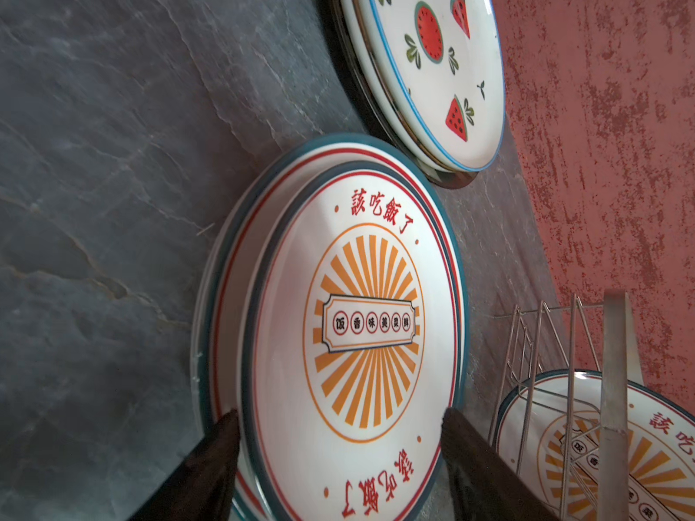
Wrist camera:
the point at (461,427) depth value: 3.3 inches.
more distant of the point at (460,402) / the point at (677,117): The point at (677,117).
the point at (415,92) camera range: 7.8 inches.
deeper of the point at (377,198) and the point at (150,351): The point at (377,198).
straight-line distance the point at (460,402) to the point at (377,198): 6.0 inches.
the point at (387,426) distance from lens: 6.7 inches.
